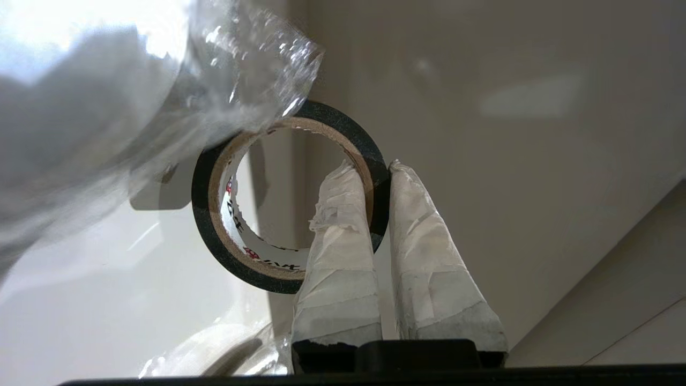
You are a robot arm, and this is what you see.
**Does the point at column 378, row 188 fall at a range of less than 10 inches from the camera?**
Yes.

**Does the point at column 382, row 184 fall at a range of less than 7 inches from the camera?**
Yes.

